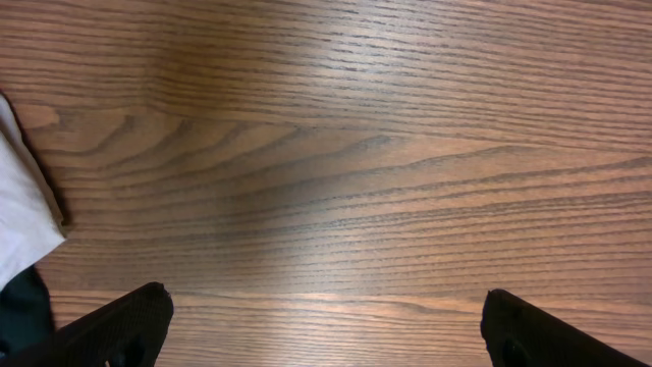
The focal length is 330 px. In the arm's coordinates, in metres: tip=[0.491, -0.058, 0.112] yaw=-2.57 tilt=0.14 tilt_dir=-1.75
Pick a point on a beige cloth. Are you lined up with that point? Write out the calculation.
Beige cloth: pixel (31, 213)
Spot straight below the gripper: (308, 173)
Error right in the picture ~ -0.153 m
Error up in the picture ~ -0.014 m
Picture right, in the arm's axes = (cos(yaw), sin(yaw)) = (cos(-2.57), sin(-2.57)) = (-0.841, -0.541)
Picture up, in the arm's axes = (-sin(yaw), cos(yaw)) = (0.541, -0.841)
Move = error right * picture right + error up * picture up = -0.153 * (-0.841, -0.541) + (-0.014) * (0.541, -0.841) = (0.121, 0.095) m
Target = tip + move = (0.491, -0.058) + (0.121, 0.095) = (0.612, 0.037) m
Distance to move = sqrt(0.121**2 + 0.095**2) = 0.154 m
Lined up (within 0.02 m)? 0.154 >= 0.02, so no
